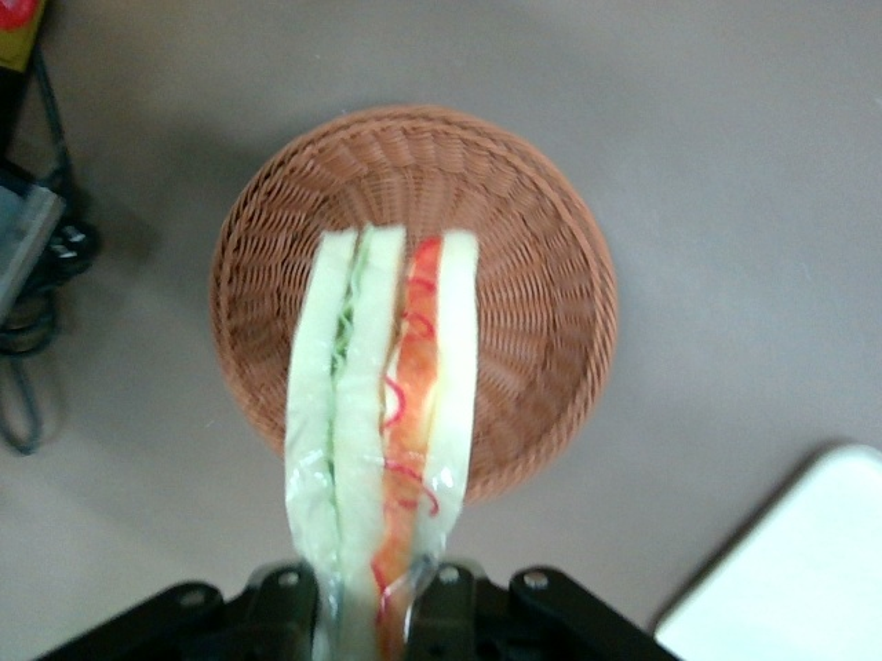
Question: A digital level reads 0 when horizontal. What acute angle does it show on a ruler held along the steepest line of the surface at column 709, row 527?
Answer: 0°.

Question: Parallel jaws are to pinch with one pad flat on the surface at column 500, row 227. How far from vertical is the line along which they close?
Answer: 8°.

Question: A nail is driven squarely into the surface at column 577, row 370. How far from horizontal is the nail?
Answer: 26°.

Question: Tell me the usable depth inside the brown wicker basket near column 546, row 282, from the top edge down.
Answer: 43 millimeters.

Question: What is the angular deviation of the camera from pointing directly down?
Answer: 15°.

